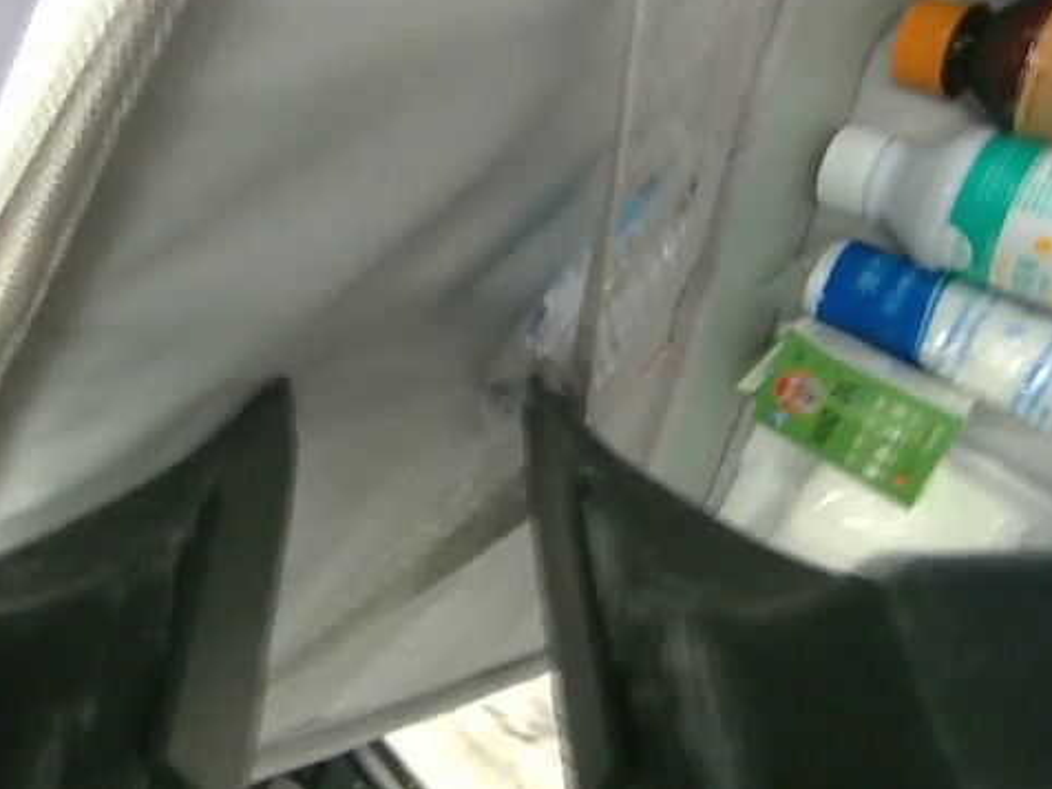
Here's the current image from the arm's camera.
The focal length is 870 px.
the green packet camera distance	27.0 centimeters.
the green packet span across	3.8 centimeters.
